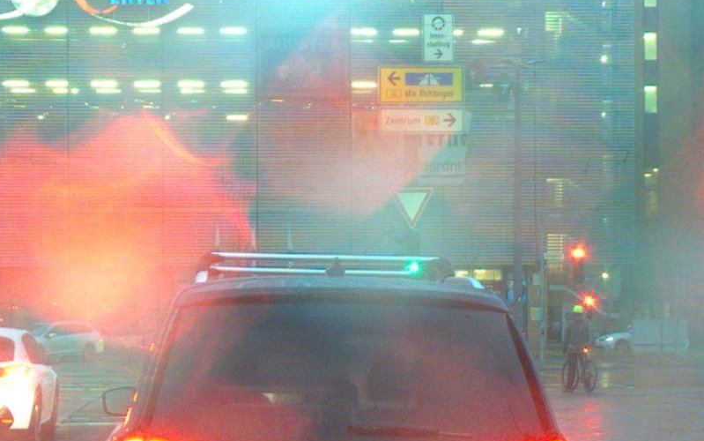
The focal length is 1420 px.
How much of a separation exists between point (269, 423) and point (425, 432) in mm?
522

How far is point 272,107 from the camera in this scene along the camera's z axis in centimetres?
2732

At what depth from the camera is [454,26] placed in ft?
90.3

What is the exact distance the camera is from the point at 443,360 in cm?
475

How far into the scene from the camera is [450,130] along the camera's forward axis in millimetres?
27413

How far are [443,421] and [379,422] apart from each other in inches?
8.4

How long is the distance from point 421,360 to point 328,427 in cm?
39

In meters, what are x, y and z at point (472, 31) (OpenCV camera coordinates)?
(2.28, -3.40, 27.33)

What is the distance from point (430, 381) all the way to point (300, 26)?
22.9 metres

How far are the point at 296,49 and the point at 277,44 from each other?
0.37 m

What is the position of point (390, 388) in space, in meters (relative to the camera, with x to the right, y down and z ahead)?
(0.13, 0.54, 4.75)

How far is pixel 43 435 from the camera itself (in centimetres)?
1754

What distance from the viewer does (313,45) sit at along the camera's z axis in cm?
2734

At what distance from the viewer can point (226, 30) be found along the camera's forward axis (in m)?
27.1

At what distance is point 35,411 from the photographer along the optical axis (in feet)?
57.9

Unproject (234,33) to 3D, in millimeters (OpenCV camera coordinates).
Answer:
(-2216, -3348, 27176)

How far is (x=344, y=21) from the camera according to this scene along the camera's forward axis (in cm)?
2724
